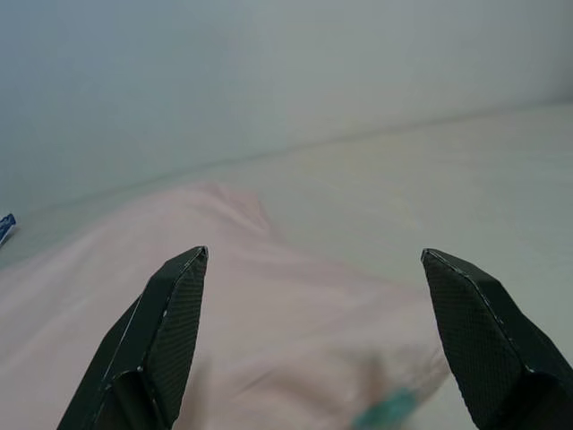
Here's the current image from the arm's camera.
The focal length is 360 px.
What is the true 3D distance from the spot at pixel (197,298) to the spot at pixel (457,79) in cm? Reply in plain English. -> The direct distance between the spot at pixel (197,298) and the spot at pixel (457,79) works out to 96.5 centimeters.
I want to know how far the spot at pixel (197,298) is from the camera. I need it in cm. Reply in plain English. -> From where the picture was taken, the spot at pixel (197,298) is about 10.2 centimeters away.
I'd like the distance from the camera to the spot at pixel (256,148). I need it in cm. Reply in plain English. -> The camera sees the spot at pixel (256,148) at a depth of 87.9 centimeters.
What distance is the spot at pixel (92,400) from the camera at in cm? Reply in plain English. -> The distance from the camera to the spot at pixel (92,400) is 6.2 centimeters.
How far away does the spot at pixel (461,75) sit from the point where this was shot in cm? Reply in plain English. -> The spot at pixel (461,75) appears at a camera distance of 88.6 centimeters.
